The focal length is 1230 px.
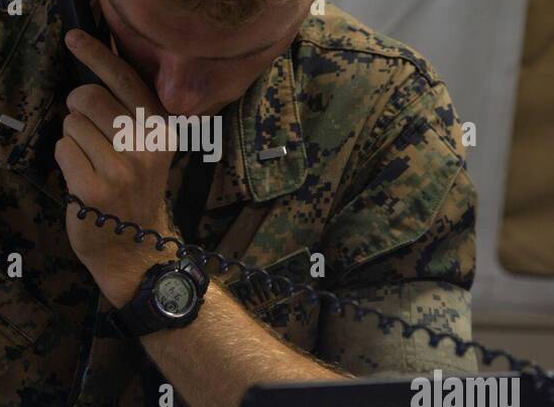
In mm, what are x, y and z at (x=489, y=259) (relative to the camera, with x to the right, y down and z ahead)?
(404, 107, 2397)

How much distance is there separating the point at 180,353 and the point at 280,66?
0.45 m

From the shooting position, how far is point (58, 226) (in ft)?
4.62

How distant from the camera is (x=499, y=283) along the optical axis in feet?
7.88

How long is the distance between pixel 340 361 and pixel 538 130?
1.11 metres

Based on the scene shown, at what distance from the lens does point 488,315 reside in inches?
93.7

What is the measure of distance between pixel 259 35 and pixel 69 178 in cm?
24

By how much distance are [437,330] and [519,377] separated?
588 mm

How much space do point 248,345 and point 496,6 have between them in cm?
134

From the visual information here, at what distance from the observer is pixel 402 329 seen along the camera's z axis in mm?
1329

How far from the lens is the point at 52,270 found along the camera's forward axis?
4.59ft

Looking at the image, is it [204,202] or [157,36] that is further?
[204,202]

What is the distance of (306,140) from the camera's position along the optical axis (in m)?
1.47

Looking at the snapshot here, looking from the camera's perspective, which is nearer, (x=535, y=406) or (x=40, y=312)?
(x=535, y=406)

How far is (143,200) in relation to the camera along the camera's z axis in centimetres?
122

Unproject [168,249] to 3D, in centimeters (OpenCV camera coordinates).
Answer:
(-11, 5, 122)

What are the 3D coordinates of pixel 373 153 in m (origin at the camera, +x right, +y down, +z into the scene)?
(0.11, -0.06, 1.46)

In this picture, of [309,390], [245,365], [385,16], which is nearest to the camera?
[309,390]

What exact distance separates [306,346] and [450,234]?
21cm

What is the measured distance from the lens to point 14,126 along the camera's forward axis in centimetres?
138

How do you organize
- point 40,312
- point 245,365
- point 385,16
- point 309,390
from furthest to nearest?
point 385,16, point 40,312, point 245,365, point 309,390

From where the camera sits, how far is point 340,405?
68 centimetres

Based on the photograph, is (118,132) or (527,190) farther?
(527,190)
